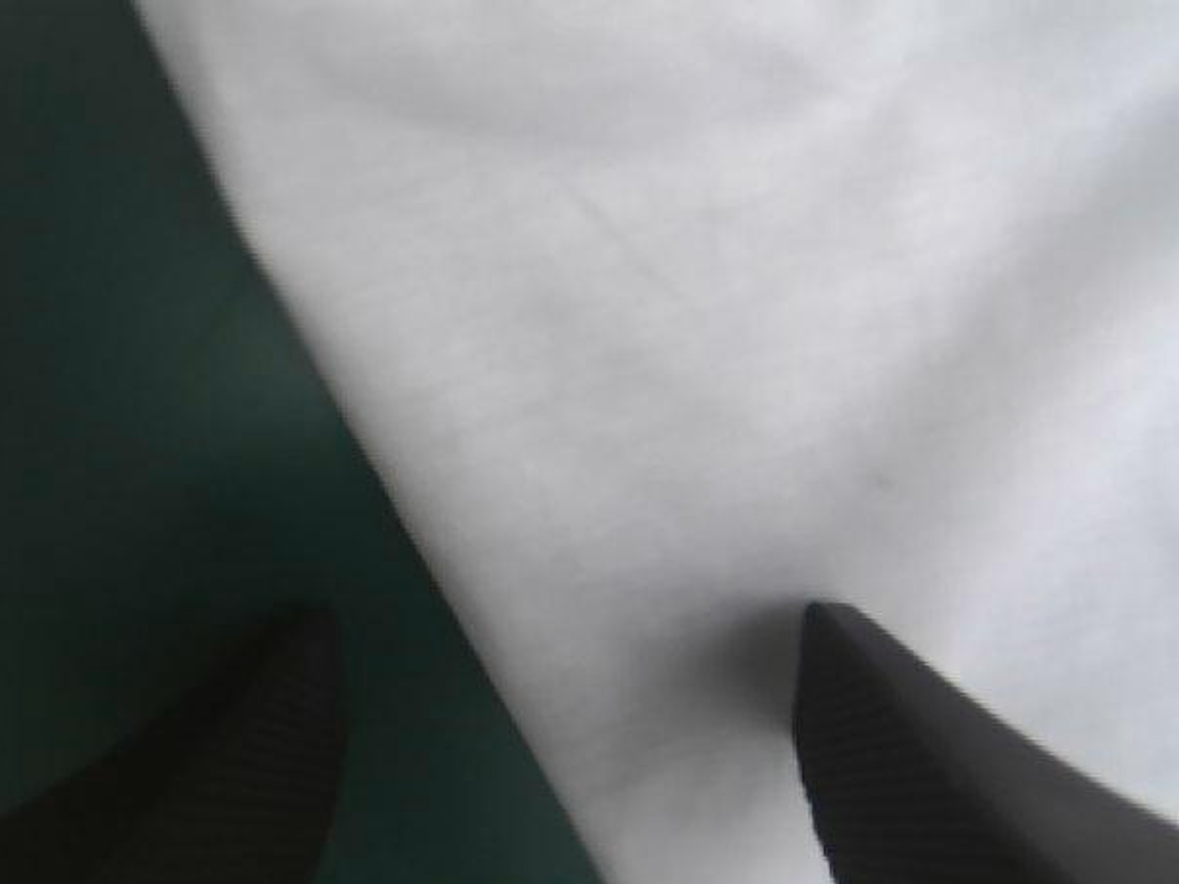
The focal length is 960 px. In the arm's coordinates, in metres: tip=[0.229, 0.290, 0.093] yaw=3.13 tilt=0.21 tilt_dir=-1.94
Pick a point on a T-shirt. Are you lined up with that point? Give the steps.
T-shirt: at (711, 293)
Where the gripper would land: (561, 668)
Gap right in the picture ≈ 0.016 m
Gap up in the picture ≈ 0.048 m
Picture right, in the arm's axes = (cos(yaw), sin(yaw)) = (cos(3.13), sin(3.13)) = (-1.000, 0.012)
Picture up, in the arm's axes = (-sin(yaw), cos(yaw)) = (-0.012, -1.000)
Move = gap right × picture right + gap up × picture up = 0.016 × (-1.000, 0.012) + 0.048 × (-0.012, -1.000) = (-0.017, -0.048) m
Goal = tip + move = (0.229, 0.290) + (-0.017, -0.048) = (0.212, 0.242) m
Length of the move = √((-0.017)² + (-0.048)²) = 0.051 m
Lined up (within 0.02 m)? 0.051 ≥ 0.02, so no
